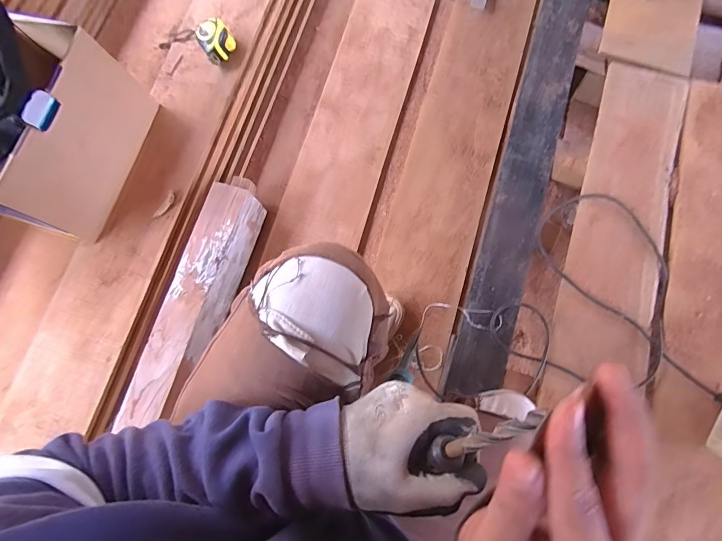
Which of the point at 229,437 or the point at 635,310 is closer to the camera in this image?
the point at 229,437

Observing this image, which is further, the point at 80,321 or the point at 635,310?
the point at 80,321

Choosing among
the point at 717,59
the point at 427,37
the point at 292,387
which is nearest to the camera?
the point at 292,387

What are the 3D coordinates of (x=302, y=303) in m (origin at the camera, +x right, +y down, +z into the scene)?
(-0.049, 0.029, 0.332)

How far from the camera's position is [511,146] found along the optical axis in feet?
2.652

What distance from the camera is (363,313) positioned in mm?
348

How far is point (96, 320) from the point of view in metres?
0.775

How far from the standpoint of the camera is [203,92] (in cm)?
90.7

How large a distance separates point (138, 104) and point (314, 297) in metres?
0.788

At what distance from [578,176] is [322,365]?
2.348 feet

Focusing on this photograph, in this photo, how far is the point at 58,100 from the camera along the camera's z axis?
717mm

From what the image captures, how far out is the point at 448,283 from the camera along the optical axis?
82.8 centimetres

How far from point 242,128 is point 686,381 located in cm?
101.4

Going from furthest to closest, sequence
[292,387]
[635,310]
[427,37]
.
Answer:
[427,37] > [635,310] > [292,387]

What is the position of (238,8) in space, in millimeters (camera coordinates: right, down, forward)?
(-289, -619, 977)

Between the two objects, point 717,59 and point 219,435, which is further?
point 717,59

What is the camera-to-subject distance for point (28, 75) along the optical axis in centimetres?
70.0

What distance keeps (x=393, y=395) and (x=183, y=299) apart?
590 mm

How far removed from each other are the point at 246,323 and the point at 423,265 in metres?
0.552

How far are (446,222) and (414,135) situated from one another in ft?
0.756

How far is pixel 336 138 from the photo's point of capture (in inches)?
36.24

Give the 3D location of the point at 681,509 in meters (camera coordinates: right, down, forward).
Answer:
(0.532, 0.396, 0.601)

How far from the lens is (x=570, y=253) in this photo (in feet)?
2.425
